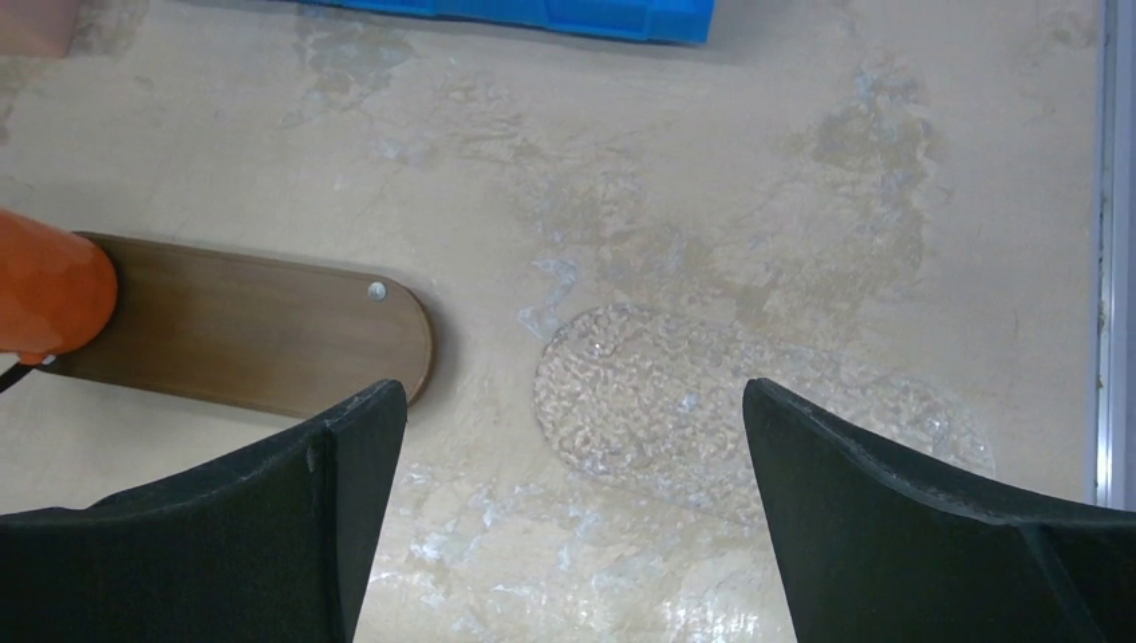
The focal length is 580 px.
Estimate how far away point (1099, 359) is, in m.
0.373
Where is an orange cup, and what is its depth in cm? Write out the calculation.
Pixel: (56, 271)
Edge pixels: (58, 229), (58, 352)
Size in the image = 352 − 229 = 123 px
Real size ≈ 7.9 cm
Depth = focal length × real size ÷ size in the image = 580 × 7.9 ÷ 123 = 37.3 cm
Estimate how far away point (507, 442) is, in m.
0.388
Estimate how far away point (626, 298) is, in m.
0.396
